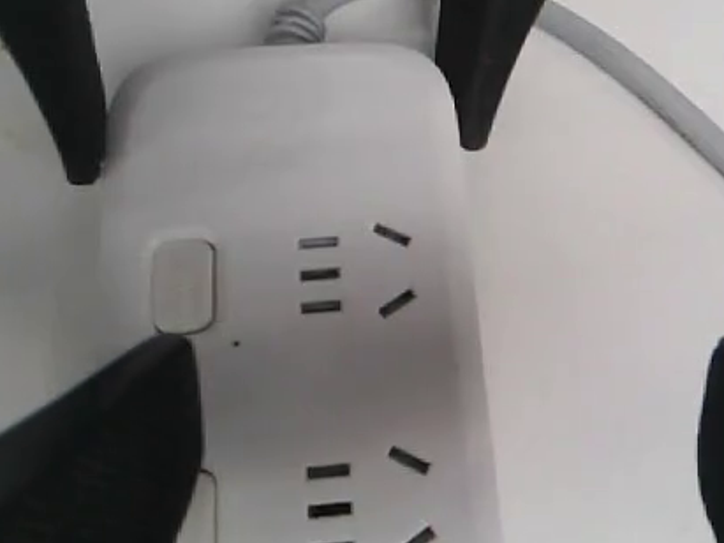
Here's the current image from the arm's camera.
**Work out how far left or right the power strip is from the claw. I need it in millimeters. Leave out the unit. Positive means left.**
+31

**Moving forward 100mm along where it's aimed, does the hand stay short of the power strip? Reply YES or NO.**
NO

**For the tool to point directly at the power strip, does it move up or down in the camera picture?**
up

